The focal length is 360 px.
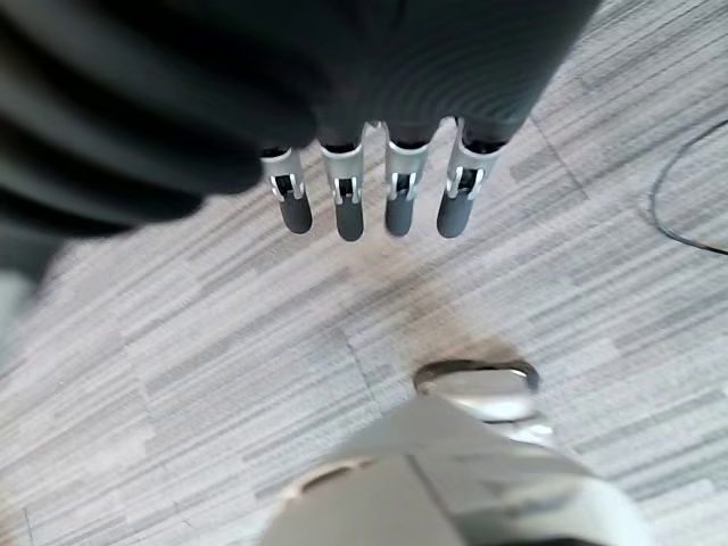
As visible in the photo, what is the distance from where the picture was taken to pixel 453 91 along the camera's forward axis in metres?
0.079

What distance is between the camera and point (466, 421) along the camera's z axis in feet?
0.926

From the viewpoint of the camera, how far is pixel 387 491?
7.89 inches

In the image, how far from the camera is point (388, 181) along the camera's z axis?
0.529ft

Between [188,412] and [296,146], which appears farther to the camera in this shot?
[188,412]

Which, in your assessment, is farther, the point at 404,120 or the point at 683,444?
the point at 683,444

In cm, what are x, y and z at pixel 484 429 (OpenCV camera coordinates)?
(10.4, 10.5, 27.3)

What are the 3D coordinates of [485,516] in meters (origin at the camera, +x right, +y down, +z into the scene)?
(0.069, 0.113, 0.181)

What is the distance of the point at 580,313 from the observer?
0.526 m

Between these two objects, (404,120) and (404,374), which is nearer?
(404,120)

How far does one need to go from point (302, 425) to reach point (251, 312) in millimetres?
231

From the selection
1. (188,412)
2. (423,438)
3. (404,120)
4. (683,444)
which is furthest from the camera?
(188,412)

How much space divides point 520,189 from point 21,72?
61.2 centimetres

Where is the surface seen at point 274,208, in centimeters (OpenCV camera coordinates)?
(-14.0, -15.9, 69.2)

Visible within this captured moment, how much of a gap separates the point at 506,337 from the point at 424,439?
1.193 ft

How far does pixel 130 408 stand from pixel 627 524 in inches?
32.83

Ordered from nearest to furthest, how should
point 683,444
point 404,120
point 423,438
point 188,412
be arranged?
point 404,120, point 423,438, point 683,444, point 188,412

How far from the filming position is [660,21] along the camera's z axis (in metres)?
0.518

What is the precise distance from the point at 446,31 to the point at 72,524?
109.1 centimetres

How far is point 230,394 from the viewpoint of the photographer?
0.690 meters

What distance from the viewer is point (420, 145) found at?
0.436ft

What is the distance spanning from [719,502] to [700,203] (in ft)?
1.325

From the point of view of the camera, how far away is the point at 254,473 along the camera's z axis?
0.663 m
